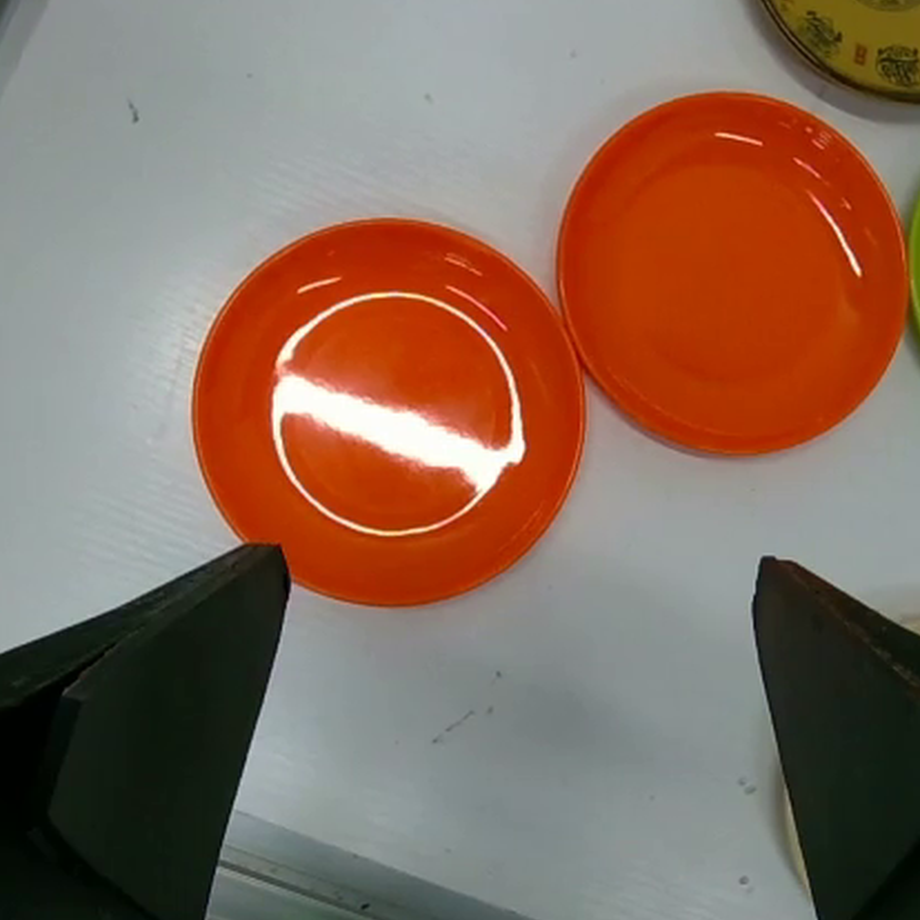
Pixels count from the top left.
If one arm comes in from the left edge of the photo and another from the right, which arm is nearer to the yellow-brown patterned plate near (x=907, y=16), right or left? right
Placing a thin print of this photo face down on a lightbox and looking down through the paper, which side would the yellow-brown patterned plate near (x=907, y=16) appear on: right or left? left
